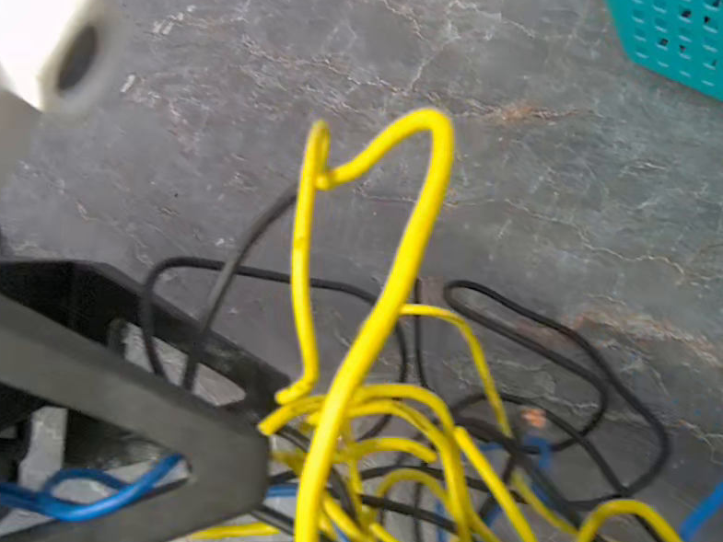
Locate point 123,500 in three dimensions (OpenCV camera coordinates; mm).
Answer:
(-49, 44, 122)

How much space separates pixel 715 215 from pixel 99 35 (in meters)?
0.250

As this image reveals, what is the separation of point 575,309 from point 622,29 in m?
0.123

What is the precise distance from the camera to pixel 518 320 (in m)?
0.283

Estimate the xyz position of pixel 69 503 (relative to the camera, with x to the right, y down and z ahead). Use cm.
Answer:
(-6.2, 4.6, 12.6)

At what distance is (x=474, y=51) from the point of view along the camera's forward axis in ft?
1.160

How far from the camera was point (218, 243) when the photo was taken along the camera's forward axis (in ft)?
1.167

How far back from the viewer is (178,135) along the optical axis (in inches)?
15.83

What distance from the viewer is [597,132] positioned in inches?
12.19

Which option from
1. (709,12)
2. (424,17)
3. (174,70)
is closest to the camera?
(709,12)

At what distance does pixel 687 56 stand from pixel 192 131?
0.277 meters

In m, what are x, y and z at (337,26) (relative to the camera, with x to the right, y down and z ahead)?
(-0.016, -0.142, 0.396)

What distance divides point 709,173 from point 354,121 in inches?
7.07

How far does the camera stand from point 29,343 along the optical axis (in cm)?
11.2

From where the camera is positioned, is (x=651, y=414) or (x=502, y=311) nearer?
(x=651, y=414)

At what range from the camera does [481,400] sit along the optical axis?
273 mm

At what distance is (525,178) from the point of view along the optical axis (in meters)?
0.311

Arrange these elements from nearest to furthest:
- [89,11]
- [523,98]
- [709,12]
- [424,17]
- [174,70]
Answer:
[89,11], [709,12], [523,98], [424,17], [174,70]

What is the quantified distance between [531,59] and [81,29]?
25.1 cm

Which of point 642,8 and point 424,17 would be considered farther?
point 424,17

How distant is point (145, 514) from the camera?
0.397 feet

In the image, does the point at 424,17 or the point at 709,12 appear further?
the point at 424,17

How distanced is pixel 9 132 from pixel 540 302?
21.8 cm
